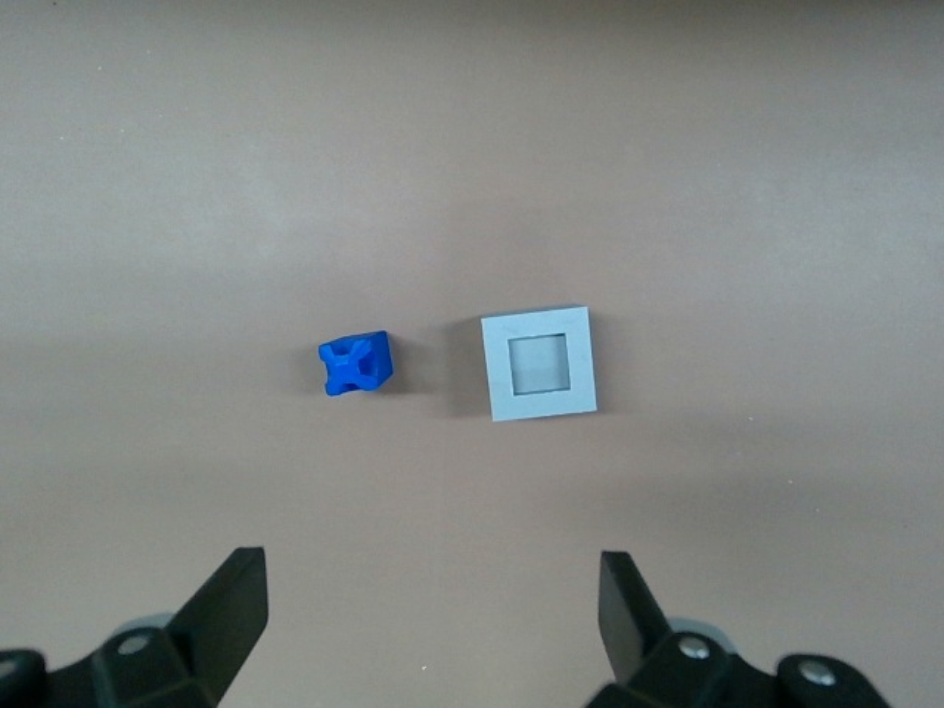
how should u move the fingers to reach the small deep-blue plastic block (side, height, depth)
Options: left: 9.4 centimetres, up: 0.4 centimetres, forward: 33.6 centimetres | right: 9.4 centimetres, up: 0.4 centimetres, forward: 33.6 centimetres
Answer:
left: 9.4 centimetres, up: 0.4 centimetres, forward: 33.6 centimetres
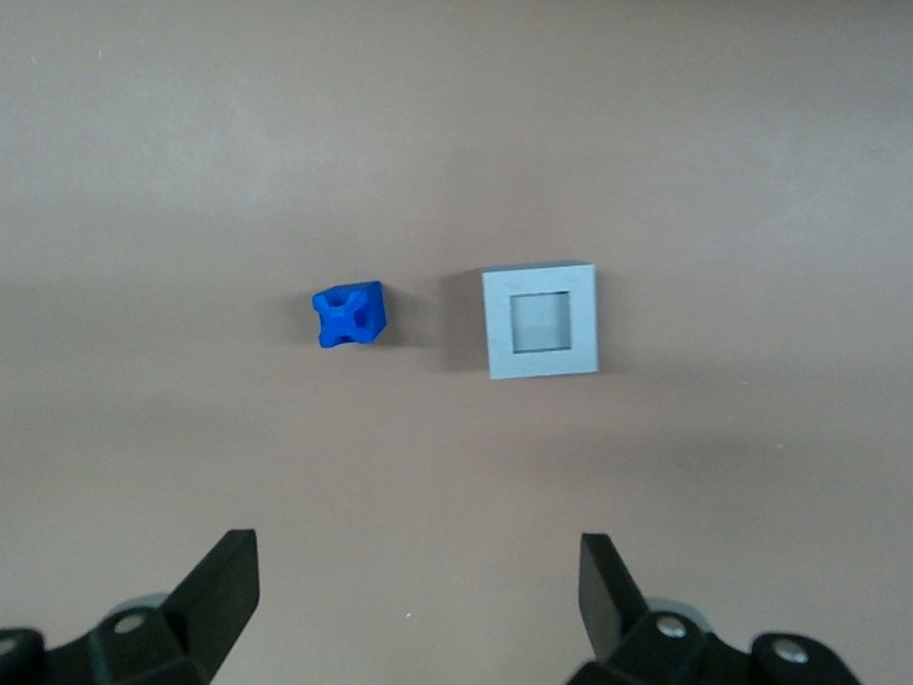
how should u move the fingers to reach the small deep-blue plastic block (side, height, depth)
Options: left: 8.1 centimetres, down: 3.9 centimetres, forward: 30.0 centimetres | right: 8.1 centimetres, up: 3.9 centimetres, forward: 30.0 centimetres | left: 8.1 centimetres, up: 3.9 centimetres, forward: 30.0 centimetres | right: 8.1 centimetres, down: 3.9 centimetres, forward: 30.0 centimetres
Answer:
left: 8.1 centimetres, up: 3.9 centimetres, forward: 30.0 centimetres
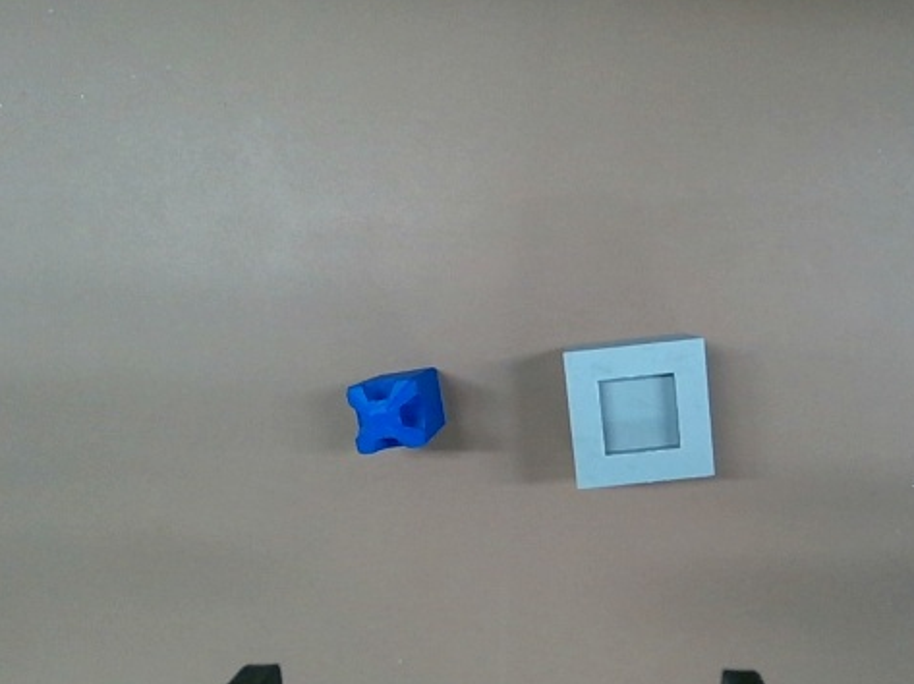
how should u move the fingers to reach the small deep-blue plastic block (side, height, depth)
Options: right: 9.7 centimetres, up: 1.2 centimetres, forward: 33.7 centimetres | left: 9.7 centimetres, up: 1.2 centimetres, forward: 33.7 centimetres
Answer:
left: 9.7 centimetres, up: 1.2 centimetres, forward: 33.7 centimetres
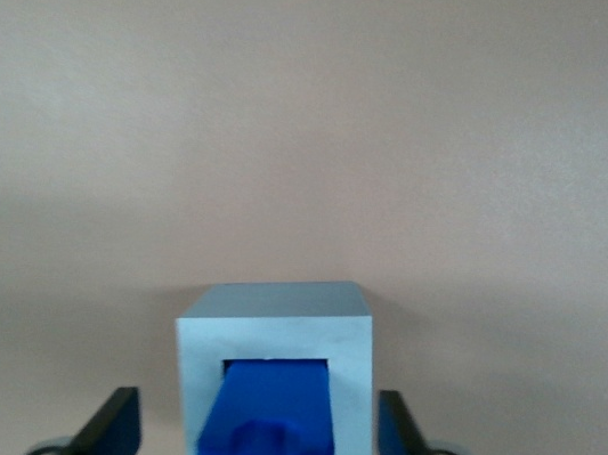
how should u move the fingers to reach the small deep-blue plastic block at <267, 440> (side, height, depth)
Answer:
right: 0.1 centimetres, down: 1.2 centimetres, back: 1.0 centimetres
